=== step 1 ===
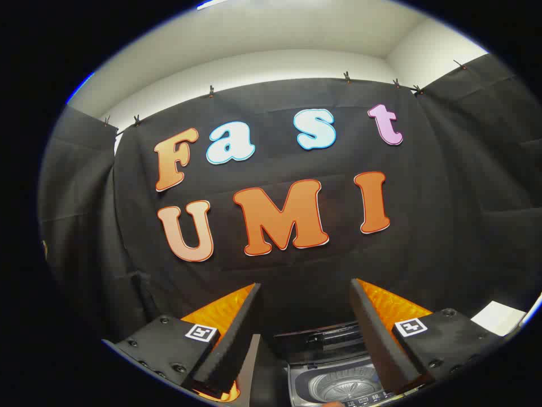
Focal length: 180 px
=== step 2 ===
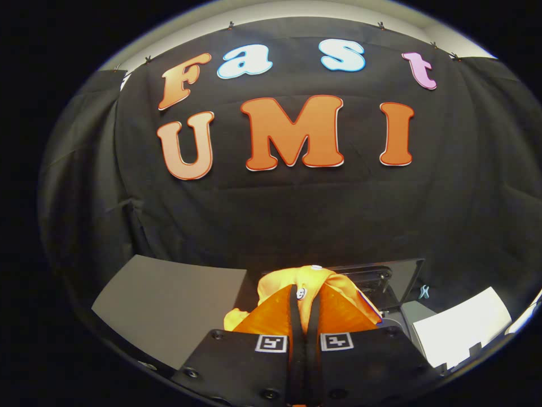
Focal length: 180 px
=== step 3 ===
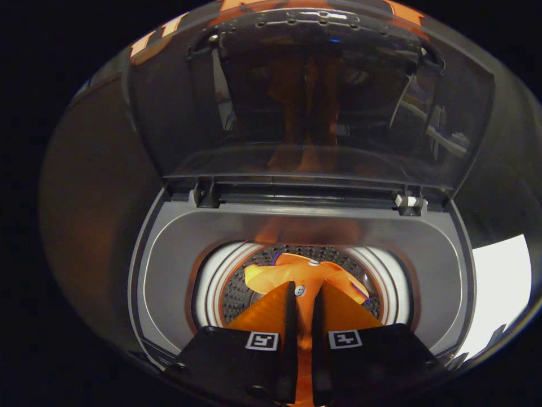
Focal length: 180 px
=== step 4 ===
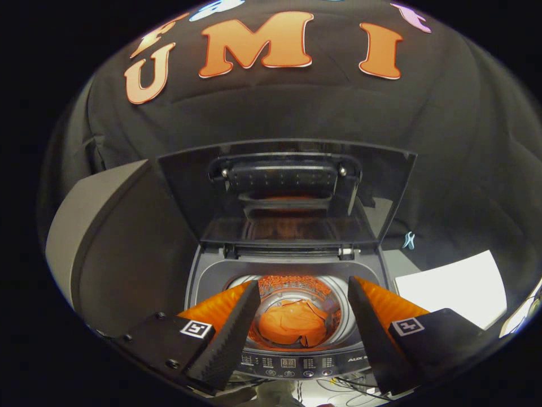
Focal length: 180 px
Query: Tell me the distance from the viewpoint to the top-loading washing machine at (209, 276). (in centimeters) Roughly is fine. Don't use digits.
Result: Thirty-two centimetres.
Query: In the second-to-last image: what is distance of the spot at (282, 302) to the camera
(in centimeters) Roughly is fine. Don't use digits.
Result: Ten centimetres.
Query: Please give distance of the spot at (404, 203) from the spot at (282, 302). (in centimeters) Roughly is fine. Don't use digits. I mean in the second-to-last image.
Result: Twenty-one centimetres.
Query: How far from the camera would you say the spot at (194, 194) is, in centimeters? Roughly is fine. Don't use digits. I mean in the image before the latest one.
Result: Twenty centimetres.
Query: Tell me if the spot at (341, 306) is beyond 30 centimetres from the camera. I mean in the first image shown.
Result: Yes.
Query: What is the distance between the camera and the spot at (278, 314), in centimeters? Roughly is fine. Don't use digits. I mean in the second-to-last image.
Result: Nine centimetres.
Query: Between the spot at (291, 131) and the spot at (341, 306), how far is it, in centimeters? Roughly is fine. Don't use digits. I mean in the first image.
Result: One hundred one centimetres.
